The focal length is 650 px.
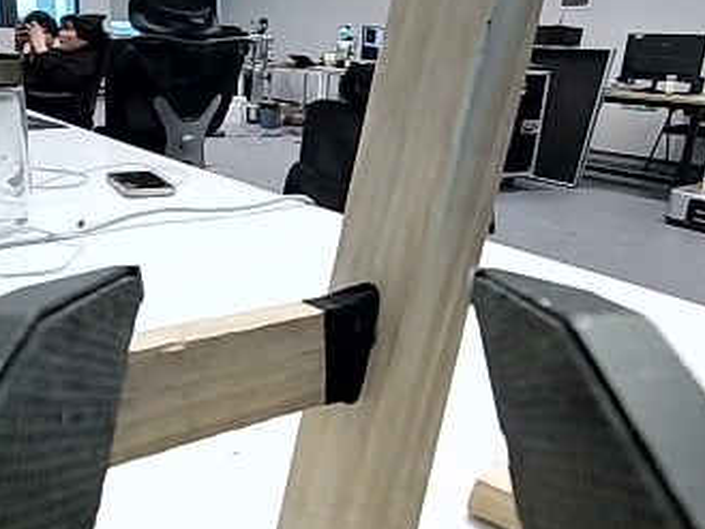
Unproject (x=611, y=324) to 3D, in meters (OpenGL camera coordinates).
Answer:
(0.028, -0.007, -0.075)

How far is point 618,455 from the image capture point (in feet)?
0.207

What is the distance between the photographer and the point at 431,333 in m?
0.152

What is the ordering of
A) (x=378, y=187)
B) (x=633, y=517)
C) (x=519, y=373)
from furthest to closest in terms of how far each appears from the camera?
(x=378, y=187) > (x=519, y=373) > (x=633, y=517)

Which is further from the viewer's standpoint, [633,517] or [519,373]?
[519,373]

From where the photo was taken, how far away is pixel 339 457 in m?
0.163

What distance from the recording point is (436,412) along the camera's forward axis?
6.16 inches

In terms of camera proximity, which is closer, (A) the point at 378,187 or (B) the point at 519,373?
(B) the point at 519,373

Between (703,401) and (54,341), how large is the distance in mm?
67

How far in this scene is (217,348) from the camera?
0.134 m

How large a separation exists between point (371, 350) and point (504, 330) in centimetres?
7.0

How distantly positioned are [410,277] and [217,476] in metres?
0.212

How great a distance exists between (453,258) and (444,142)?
0.086 ft

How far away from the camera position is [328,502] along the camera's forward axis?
16.4 cm

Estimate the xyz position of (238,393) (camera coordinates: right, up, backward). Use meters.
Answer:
(-0.025, -0.028, -0.140)

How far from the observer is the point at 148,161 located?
108.9cm

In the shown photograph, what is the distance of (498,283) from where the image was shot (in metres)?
0.094

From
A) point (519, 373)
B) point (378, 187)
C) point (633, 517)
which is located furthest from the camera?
point (378, 187)

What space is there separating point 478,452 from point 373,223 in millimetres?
237

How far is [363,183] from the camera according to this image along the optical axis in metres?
0.163

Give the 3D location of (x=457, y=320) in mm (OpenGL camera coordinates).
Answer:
(24, -13, -154)

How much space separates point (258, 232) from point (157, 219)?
0.415 feet
